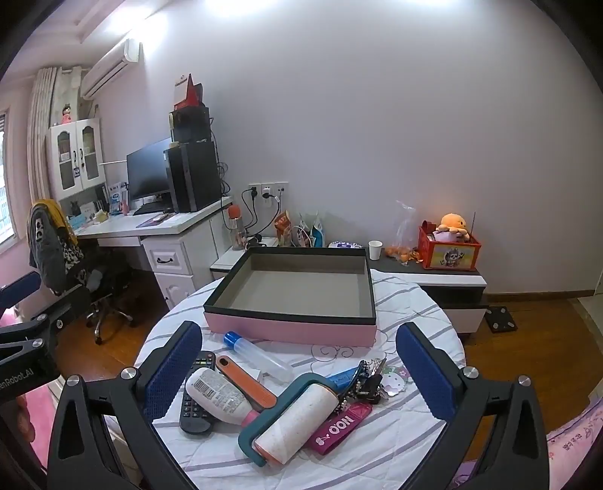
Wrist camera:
Q1. Estimate the camera's range to pixel (135, 101). [centimetres] Return JSON.
A1. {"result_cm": 118.3}

Q2. Estimate the camera's range to pixel (343, 243). [centimetres] Return JSON.
A2. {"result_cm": 131.0}

Q3. Estimate the camera's range to pixel (214, 168). [centimetres] Return JSON.
A3. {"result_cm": 122.1}

